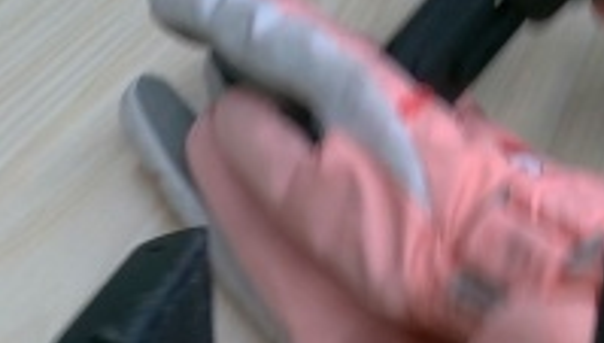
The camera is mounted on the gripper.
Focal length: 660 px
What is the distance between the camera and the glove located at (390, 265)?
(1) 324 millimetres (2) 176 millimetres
(2)
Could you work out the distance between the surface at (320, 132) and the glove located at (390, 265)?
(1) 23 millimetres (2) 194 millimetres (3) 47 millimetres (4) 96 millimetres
(3)
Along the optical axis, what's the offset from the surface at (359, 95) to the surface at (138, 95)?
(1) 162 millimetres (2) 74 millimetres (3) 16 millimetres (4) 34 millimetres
(2)
